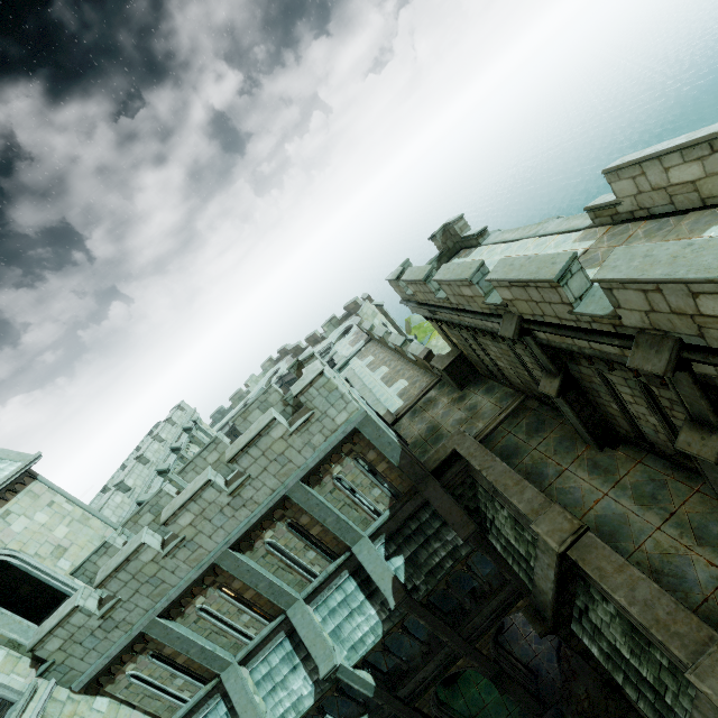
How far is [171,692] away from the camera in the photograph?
41.6 feet

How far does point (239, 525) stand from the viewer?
38.5ft

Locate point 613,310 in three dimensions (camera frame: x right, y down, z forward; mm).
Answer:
(4208, -808, 5945)

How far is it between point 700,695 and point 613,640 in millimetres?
2517

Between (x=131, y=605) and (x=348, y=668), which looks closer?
(x=131, y=605)

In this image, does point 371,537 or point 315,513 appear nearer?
point 315,513

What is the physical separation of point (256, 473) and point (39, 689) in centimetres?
925

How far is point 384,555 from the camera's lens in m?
13.0

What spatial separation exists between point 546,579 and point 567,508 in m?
1.87

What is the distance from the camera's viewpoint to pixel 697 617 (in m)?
6.02

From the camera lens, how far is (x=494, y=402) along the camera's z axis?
14.4 m

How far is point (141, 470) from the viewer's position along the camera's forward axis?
21969 millimetres

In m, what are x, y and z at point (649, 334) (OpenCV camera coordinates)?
(4.46, -0.37, 5.52)

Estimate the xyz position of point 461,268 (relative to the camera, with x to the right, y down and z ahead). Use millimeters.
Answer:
(2833, -2492, 9906)

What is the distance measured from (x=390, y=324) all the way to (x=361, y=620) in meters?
28.6

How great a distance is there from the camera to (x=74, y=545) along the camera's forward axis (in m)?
15.2

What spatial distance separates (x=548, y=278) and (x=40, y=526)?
66.4 feet

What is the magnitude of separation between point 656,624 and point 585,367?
4.94 metres

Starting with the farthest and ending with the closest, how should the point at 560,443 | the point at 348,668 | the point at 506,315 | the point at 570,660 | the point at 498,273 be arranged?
the point at 570,660 → the point at 348,668 → the point at 560,443 → the point at 506,315 → the point at 498,273

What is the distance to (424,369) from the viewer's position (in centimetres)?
2066

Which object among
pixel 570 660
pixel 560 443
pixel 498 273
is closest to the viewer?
pixel 498 273

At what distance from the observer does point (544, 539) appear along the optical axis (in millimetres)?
8438
